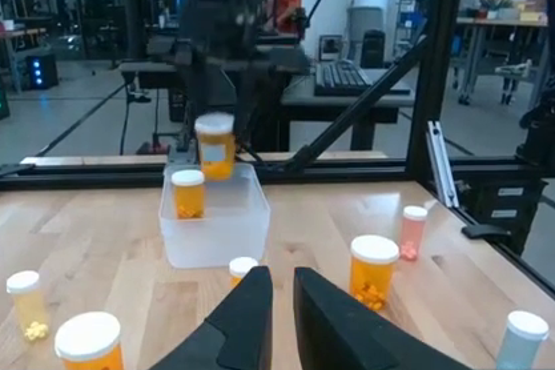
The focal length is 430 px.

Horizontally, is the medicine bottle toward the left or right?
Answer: right
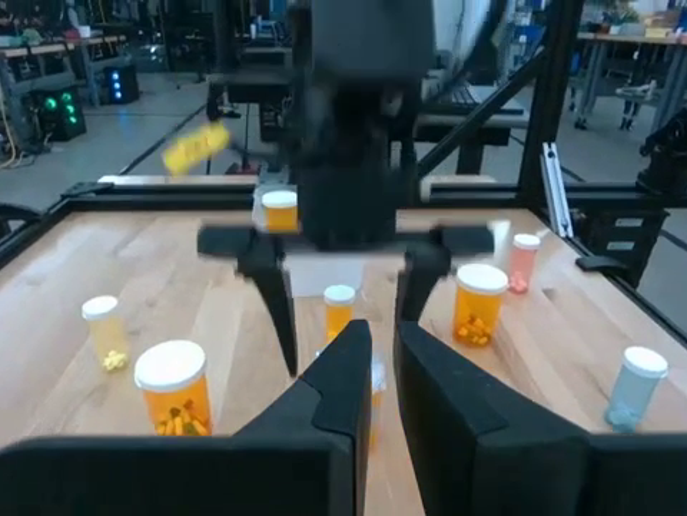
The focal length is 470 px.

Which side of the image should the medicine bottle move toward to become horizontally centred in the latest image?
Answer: right
